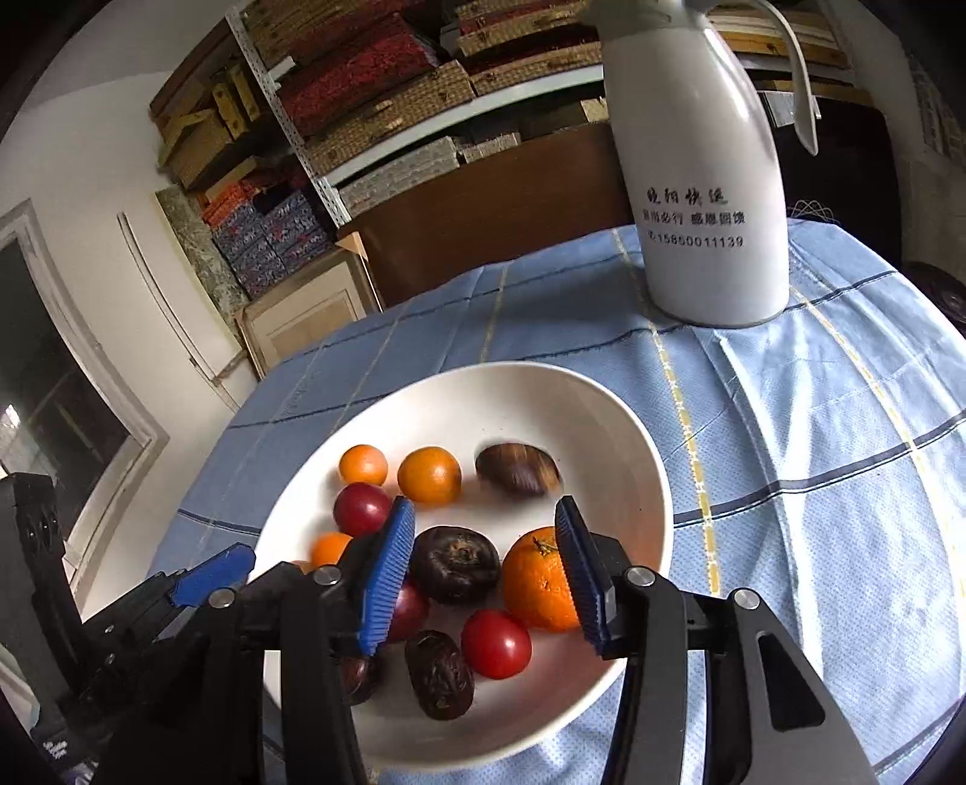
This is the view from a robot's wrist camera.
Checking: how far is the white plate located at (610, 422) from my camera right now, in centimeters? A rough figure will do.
19

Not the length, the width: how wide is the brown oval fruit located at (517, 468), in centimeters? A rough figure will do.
3

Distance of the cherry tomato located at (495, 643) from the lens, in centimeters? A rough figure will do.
12

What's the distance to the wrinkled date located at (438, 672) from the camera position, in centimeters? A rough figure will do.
11

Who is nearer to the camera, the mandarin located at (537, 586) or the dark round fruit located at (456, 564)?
mandarin

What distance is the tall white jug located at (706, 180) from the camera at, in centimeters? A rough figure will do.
18

